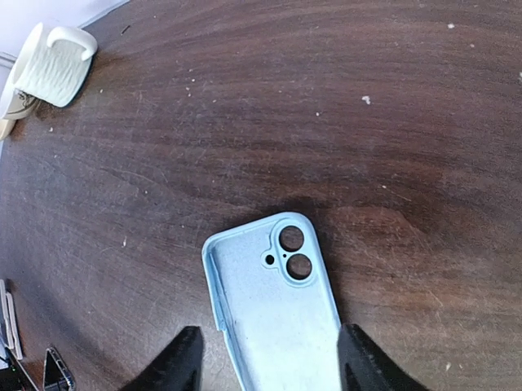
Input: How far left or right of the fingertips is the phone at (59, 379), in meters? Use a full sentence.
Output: I need to move sideways to line up with the phone at (59, 379), and the move is 0.31 meters to the left.
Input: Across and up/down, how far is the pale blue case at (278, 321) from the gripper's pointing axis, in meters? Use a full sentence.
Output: To line the gripper up with the pale blue case at (278, 321) in its own frame, it should move 0.01 meters to the right and 0.05 meters down.
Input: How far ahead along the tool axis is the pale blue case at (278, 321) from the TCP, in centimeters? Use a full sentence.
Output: Counting only the direction the gripper points, the pale blue case at (278, 321) is ahead of the jaw tips by 5 centimeters.
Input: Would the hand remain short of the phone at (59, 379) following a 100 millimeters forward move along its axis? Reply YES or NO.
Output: NO
